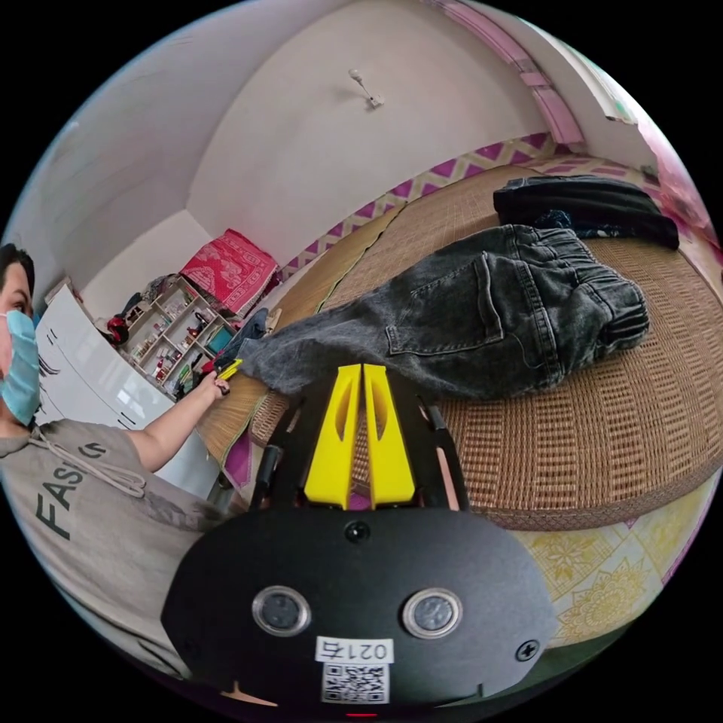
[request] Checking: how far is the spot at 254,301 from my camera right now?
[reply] approx. 321.1 centimeters
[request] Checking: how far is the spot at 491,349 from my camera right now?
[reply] approx. 27.8 centimeters
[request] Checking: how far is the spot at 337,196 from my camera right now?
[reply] approx. 223.5 centimeters
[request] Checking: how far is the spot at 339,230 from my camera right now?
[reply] approx. 262.4 centimeters
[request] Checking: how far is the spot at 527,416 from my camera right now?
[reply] approx. 23.6 centimeters
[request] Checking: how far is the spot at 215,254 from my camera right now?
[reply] approx. 277.6 centimeters
